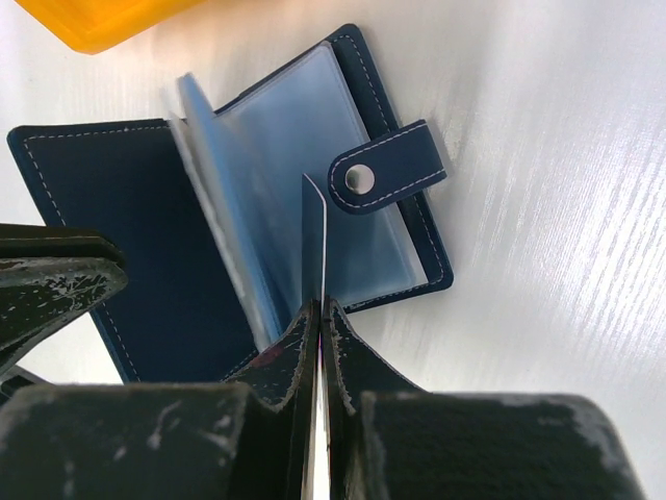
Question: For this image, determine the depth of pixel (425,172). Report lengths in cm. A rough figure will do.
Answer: approximately 14 cm

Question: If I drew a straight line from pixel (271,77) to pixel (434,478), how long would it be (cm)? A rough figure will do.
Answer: approximately 16 cm

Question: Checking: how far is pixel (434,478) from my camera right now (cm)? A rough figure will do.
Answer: approximately 3 cm

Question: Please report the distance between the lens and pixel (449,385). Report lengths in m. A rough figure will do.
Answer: approximately 0.17 m

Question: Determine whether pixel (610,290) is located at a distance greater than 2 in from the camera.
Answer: yes

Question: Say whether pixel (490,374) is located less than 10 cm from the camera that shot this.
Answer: no

